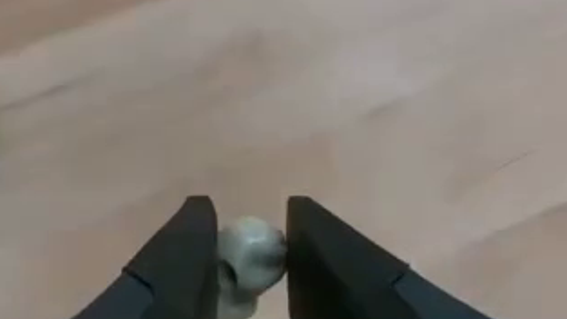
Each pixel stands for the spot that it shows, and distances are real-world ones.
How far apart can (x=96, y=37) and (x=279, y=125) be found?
4.8 cm

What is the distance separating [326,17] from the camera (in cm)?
14.1

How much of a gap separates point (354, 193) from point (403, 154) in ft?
0.051

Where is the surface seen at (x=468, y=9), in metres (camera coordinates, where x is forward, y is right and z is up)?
(0.151, 0.045, 0.037)

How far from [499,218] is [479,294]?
0.068 feet

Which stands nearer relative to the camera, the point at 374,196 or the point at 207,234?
the point at 207,234

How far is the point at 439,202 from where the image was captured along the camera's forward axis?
157mm

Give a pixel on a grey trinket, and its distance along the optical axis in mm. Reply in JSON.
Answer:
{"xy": [247, 254], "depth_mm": 98}

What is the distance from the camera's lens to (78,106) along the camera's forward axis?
12.7 cm

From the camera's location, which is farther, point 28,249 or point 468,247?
point 468,247

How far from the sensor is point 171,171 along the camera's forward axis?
13.6 cm

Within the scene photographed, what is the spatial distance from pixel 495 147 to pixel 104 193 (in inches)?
3.91

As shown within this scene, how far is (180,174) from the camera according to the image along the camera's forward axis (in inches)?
5.38

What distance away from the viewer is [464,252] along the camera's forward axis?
6.37 inches

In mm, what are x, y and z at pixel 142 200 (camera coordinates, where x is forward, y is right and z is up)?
(135, -33, -10)

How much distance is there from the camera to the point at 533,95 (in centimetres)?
16.0

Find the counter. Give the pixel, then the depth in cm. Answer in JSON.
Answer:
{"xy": [484, 49], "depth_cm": 15.4}

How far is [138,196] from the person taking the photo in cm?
13.5

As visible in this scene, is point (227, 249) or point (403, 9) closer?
point (227, 249)
